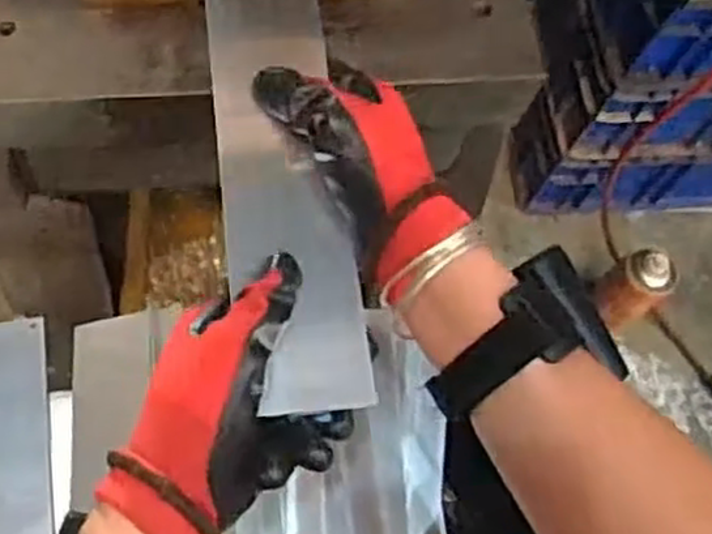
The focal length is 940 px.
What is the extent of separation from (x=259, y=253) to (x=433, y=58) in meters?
0.21

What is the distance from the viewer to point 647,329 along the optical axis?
127.7 cm

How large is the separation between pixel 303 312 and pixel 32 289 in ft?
1.63

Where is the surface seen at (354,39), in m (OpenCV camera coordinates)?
(-0.001, -0.145, 0.586)

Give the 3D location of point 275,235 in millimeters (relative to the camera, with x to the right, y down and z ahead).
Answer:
(-40, -16, 457)

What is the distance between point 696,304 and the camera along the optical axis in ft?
4.31

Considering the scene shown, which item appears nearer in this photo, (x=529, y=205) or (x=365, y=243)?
(x=365, y=243)

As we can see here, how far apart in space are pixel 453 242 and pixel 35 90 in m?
0.27

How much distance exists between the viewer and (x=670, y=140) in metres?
1.17

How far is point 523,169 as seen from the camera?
1.30m

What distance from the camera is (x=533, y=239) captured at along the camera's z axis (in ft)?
4.14

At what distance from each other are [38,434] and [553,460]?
14.04 inches

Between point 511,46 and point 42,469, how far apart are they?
1.315 ft

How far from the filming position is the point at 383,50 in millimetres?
586

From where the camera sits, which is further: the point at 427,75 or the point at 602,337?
the point at 427,75

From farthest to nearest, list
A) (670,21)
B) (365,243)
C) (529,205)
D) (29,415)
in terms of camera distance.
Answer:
1. (529,205)
2. (670,21)
3. (29,415)
4. (365,243)

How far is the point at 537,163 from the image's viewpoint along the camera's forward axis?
1.26 m

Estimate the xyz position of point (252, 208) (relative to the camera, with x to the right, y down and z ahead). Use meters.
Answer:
(-0.052, -0.030, 0.461)

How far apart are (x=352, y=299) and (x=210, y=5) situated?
181 millimetres

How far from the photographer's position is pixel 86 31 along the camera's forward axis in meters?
0.56

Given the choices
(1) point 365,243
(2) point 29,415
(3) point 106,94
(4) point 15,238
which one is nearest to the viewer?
(1) point 365,243

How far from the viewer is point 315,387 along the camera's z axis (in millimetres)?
442
